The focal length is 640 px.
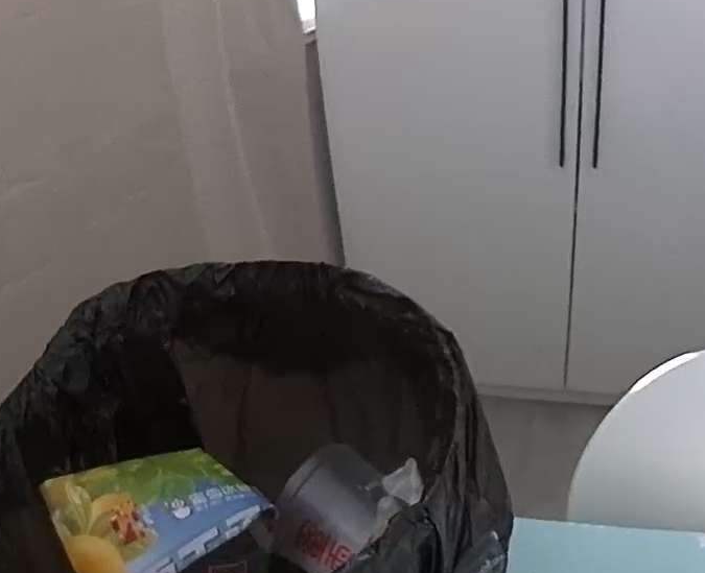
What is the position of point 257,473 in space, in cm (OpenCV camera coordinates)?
(-6.5, 11.8, 40.5)

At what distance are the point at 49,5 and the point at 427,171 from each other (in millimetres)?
849

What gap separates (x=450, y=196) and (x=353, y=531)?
1.039 meters

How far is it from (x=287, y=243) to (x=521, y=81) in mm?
519

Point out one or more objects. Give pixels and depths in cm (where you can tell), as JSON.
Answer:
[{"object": "white cabinet", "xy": [587, 32], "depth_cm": 103.0}, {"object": "clear cup", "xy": [326, 512]}, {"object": "black bag", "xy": [107, 325], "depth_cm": 34.1}, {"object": "green-yellow carton", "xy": [138, 523], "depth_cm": 29.2}]

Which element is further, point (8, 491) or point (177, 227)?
point (177, 227)

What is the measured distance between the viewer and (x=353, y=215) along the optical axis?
55.01 inches

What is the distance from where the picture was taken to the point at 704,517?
0.401 metres

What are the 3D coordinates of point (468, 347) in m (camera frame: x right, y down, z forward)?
(0.272, 0.142, 1.491)

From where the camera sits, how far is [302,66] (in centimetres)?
120.0

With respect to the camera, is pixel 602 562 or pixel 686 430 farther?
pixel 686 430

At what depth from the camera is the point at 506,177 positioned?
1.235m

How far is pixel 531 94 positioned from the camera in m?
1.128

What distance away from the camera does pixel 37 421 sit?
30.7 centimetres

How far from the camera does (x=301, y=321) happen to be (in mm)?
359

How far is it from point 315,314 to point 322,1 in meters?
0.990

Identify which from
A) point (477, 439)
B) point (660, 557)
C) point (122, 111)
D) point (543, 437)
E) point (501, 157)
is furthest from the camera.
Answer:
point (543, 437)

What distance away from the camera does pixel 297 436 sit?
1.285ft
